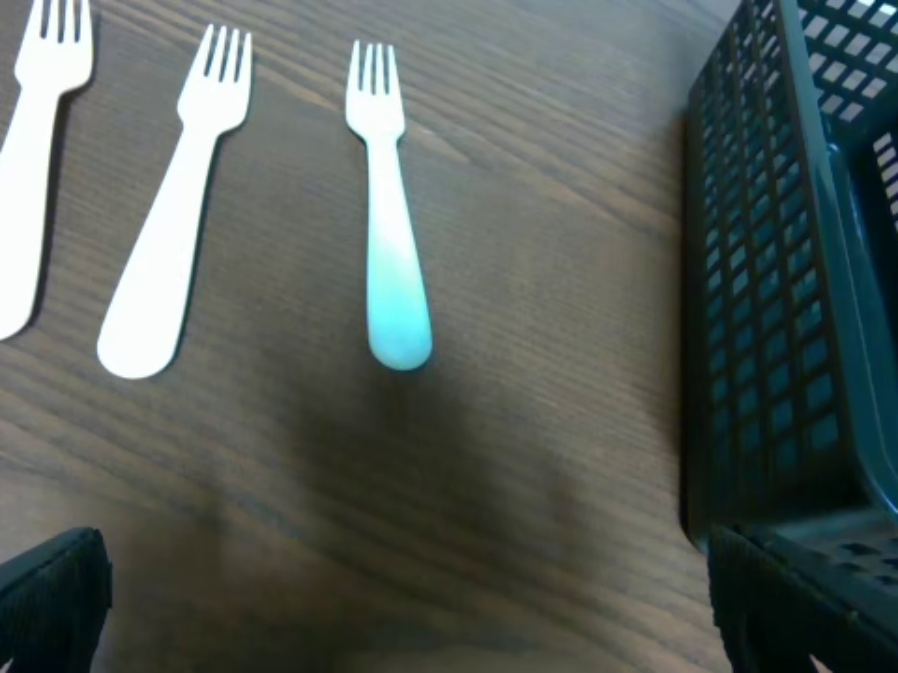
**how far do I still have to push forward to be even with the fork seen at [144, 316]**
10.8cm.

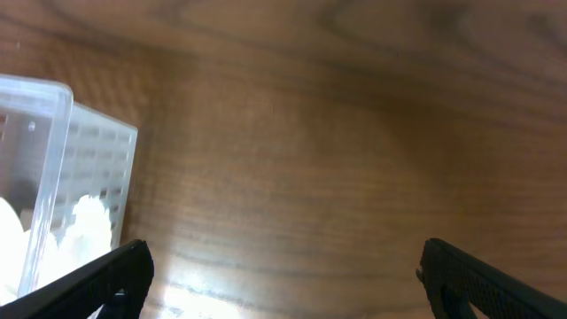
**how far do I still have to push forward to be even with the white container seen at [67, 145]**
7.3cm.

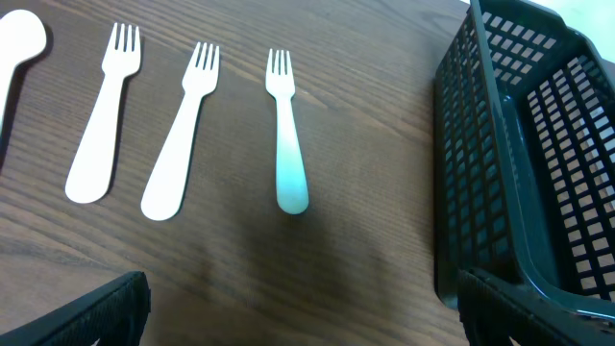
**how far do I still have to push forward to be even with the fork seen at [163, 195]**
10.1cm.

